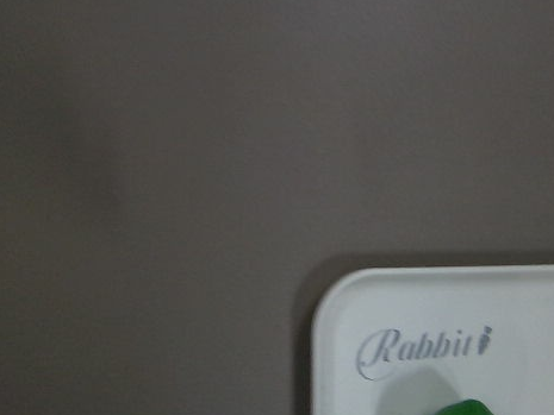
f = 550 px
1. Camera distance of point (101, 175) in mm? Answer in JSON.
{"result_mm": 267}
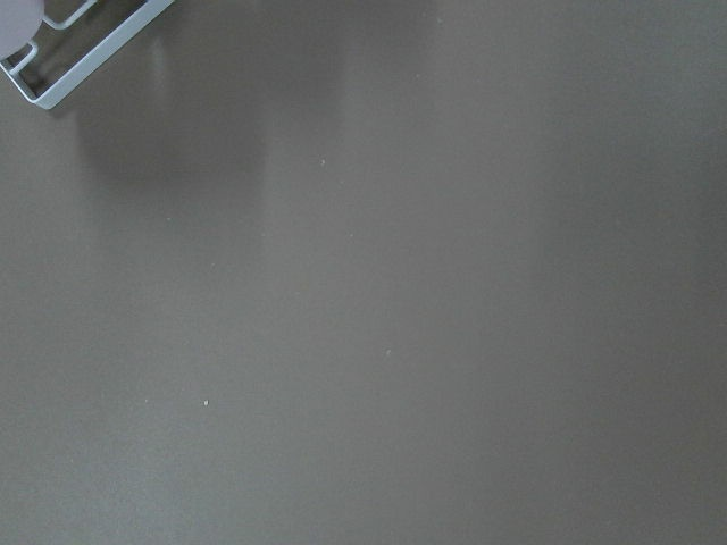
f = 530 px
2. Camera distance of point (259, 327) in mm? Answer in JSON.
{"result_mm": 305}
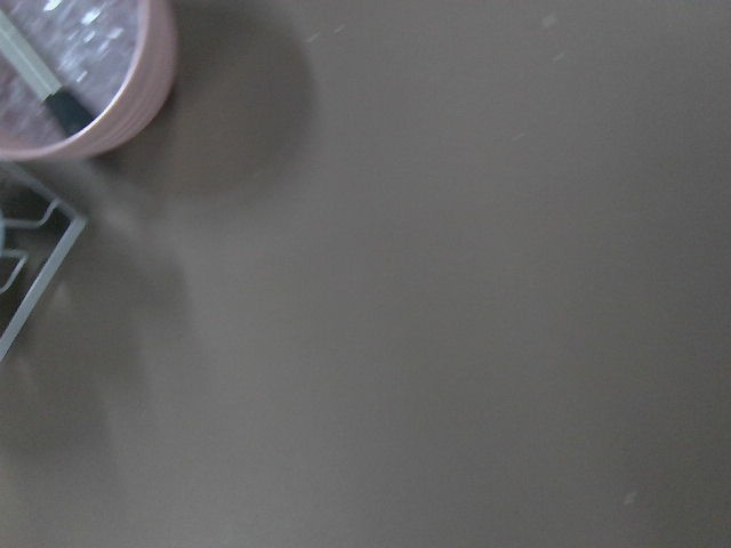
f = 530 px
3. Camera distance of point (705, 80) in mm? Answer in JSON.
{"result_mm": 341}
